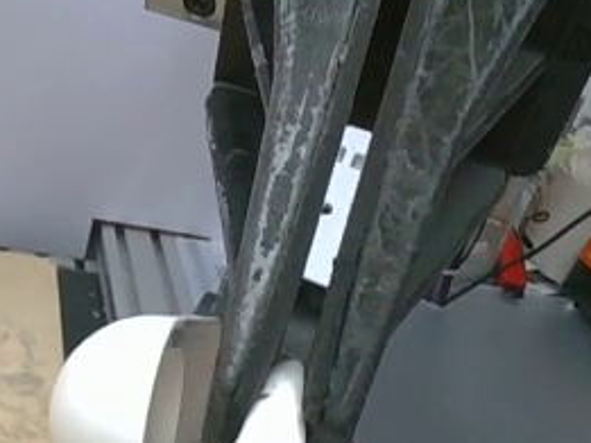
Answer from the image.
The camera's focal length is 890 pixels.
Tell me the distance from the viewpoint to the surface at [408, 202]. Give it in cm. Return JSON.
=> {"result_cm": 9.8}
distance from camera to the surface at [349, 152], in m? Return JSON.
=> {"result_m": 0.104}
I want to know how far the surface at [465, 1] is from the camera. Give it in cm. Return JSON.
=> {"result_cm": 10.2}
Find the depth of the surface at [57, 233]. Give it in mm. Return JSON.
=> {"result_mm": 725}
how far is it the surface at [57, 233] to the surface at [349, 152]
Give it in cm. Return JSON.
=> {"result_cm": 65.3}
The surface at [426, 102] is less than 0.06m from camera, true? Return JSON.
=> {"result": false}
